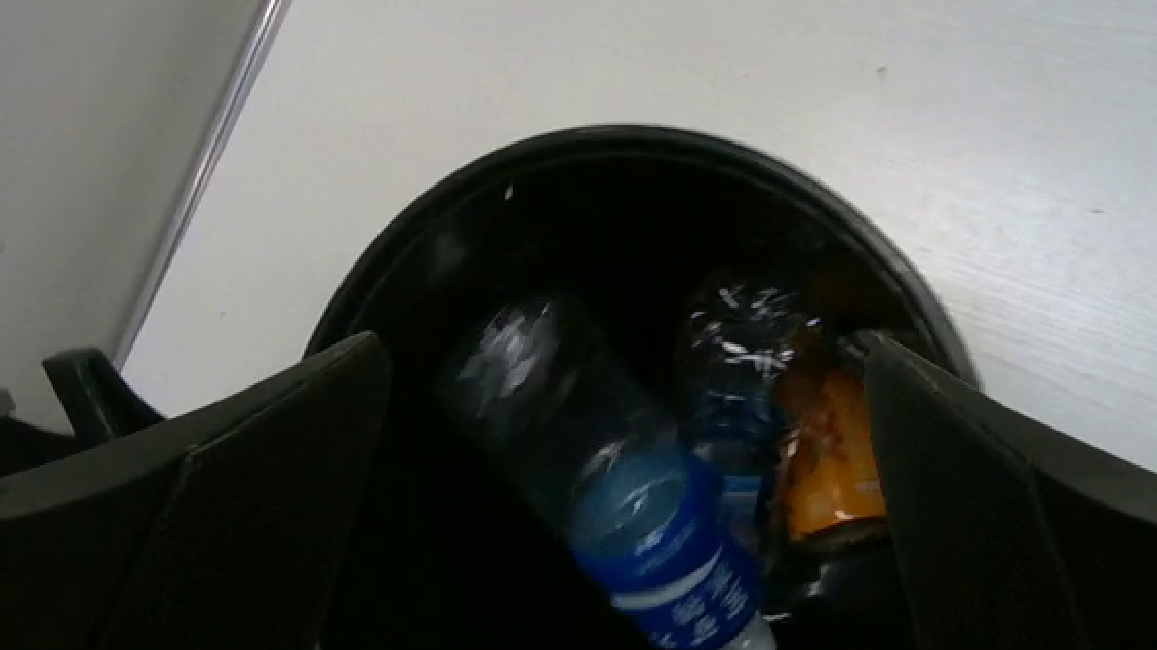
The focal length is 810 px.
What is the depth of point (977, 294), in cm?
46.5
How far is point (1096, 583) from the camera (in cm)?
7.1
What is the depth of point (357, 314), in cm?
28.7
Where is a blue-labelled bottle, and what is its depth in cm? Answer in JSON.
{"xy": [536, 386], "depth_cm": 33.0}
